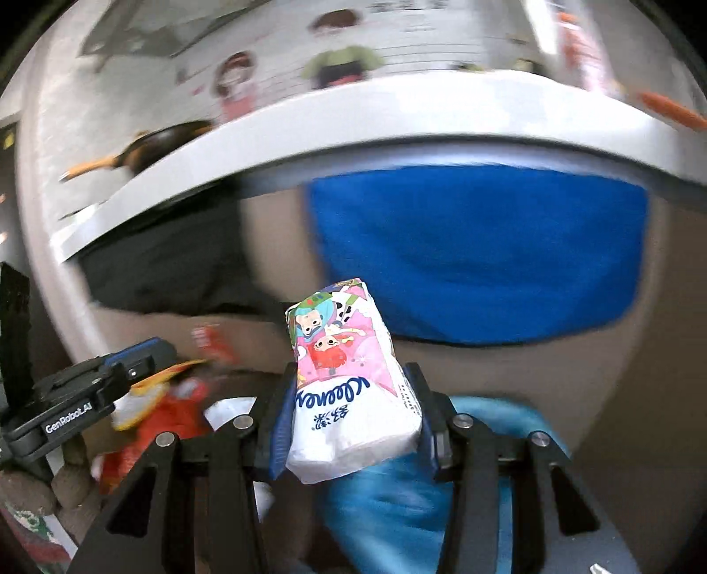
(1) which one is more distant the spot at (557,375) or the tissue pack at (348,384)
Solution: The spot at (557,375) is the farther one.
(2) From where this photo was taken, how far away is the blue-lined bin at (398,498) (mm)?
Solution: I'd estimate 201 mm.
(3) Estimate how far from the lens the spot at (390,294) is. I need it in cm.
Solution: It's 25.2 cm away.
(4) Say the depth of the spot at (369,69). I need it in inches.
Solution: I'd say 22.6 in.
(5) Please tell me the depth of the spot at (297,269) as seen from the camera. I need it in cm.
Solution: It's about 28.7 cm away.
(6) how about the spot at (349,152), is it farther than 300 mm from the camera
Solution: Nope
